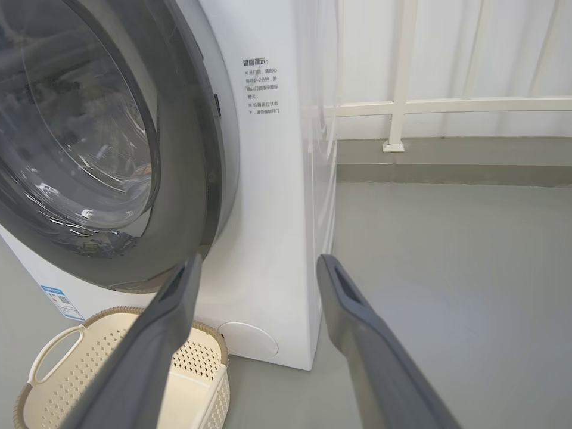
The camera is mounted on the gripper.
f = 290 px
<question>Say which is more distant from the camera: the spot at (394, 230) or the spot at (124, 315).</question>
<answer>The spot at (394, 230)</answer>
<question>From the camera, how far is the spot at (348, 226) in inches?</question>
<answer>About 34.2 in</answer>
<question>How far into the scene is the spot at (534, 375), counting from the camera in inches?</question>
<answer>About 19.4 in</answer>
